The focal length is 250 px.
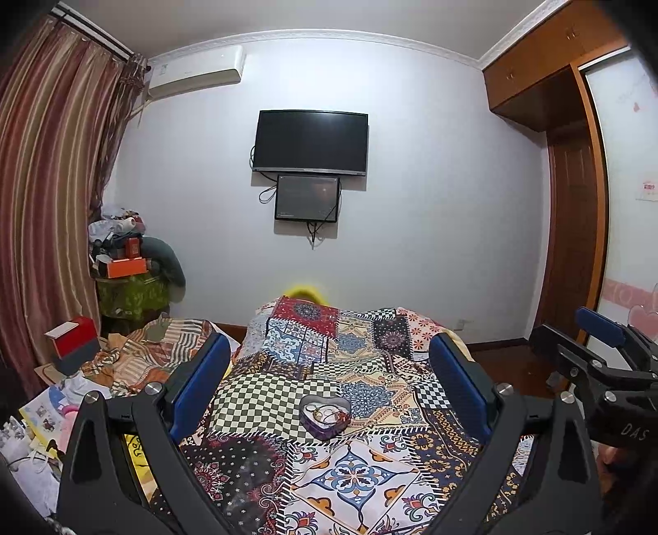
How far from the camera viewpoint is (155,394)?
0.216ft

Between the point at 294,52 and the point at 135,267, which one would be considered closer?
the point at 135,267

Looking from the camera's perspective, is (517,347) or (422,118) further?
(517,347)

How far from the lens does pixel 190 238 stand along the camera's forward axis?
5.282ft

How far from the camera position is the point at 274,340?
2.389 feet

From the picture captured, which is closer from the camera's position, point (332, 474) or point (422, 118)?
point (332, 474)

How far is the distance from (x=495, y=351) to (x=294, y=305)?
6.286ft

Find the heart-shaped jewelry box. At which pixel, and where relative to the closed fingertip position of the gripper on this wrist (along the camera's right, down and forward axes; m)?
(324, 416), offset (-0.009, 0.246, 0.281)

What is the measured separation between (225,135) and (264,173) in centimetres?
43.4

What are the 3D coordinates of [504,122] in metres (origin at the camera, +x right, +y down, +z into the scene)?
(1.500, -1.223, 1.519)

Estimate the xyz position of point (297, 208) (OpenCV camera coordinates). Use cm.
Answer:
(-20.0, -35.2, 153.7)

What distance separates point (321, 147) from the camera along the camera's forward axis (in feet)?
4.850

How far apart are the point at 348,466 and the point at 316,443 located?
0.099 meters

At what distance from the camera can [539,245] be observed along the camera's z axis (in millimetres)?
1694

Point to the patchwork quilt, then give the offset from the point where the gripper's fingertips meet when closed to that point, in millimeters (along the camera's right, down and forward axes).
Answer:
(287, 395), offset (-88, 239, 348)

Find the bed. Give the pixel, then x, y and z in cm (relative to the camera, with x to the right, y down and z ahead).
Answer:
(353,465), at (3.5, 29.2, 28.4)

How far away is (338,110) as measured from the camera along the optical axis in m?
1.502

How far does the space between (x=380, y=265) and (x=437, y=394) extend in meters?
1.233

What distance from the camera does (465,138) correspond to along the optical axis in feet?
5.065

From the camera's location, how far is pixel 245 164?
1.547 m
